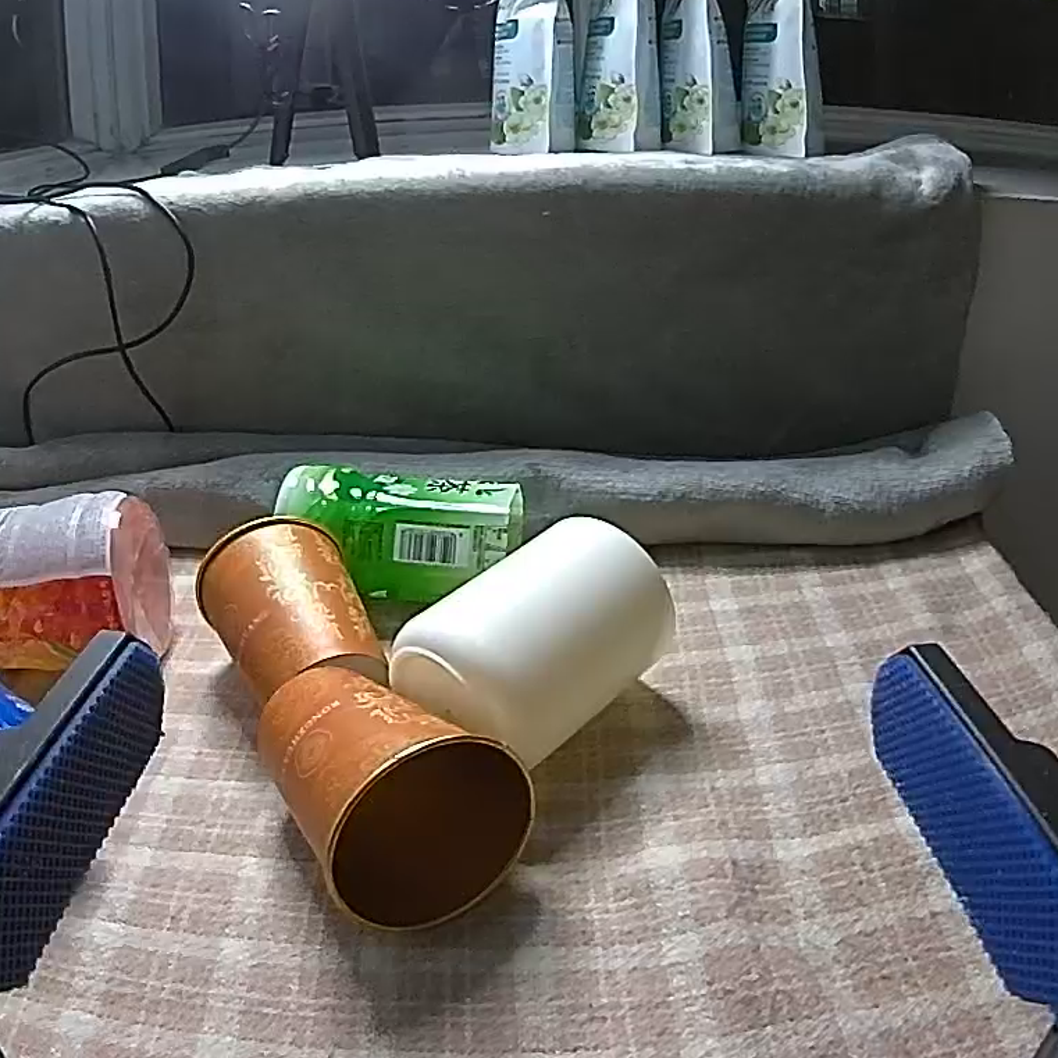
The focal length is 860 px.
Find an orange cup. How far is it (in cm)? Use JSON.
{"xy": [278, 599], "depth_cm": 33.0}
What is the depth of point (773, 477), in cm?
43.9
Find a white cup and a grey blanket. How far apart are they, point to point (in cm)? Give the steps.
White cup: pixel (572, 617), depth ≈ 30.6 cm
Grey blanket: pixel (904, 485), depth ≈ 43.2 cm
Gap in the image plane ≈ 19.5 cm
Depth gap = 43.2 - 30.6 = 12.6 cm
Distance = √(gap in the image plane² + depth gap²) = √(19.5² + 12.6²) = 23.2 cm
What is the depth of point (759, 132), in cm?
61.5
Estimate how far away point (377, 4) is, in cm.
116.8
